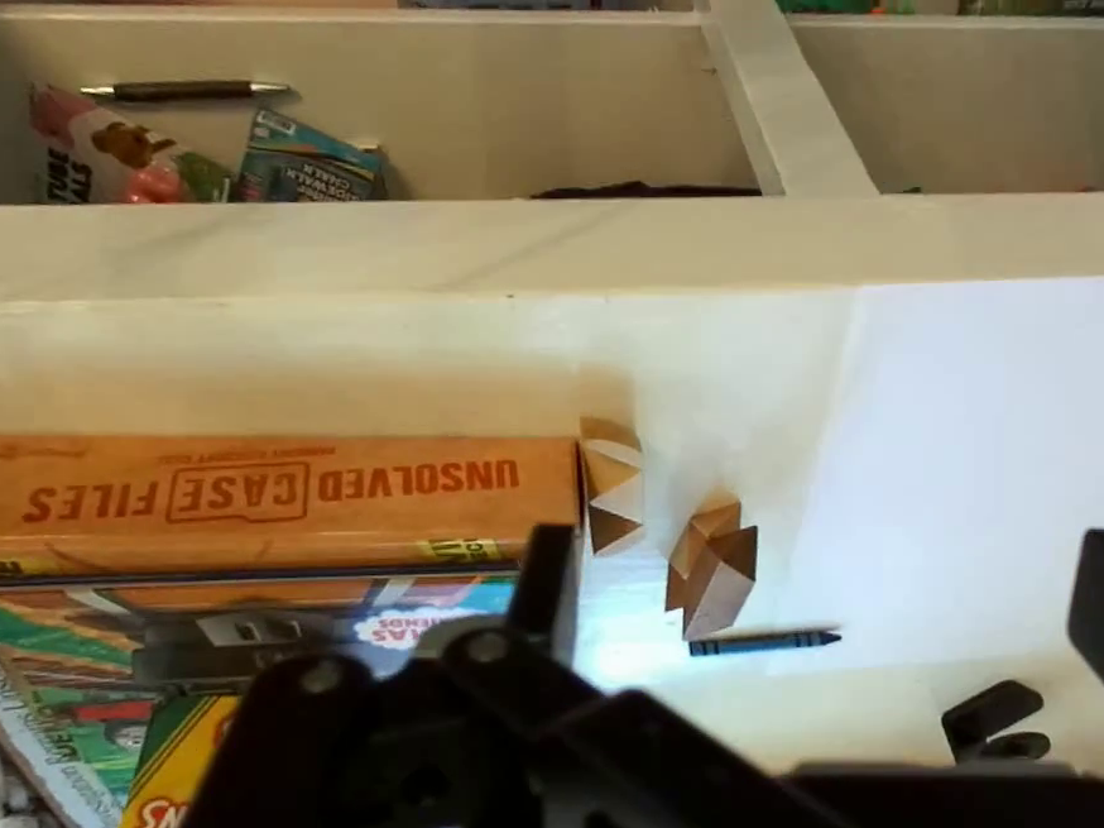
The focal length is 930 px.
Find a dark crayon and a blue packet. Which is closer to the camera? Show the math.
Dark crayon: at (766, 644), depth ≈ 51.5 cm
Blue packet: at (306, 157), depth ≈ 66.6 cm
Compare the depths: 51.5 < 66.6
Closer: dark crayon
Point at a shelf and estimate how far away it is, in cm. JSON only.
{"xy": [514, 115], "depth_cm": 69.2}
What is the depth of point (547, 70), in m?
0.670
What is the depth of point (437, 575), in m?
0.348
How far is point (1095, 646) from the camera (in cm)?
15.2
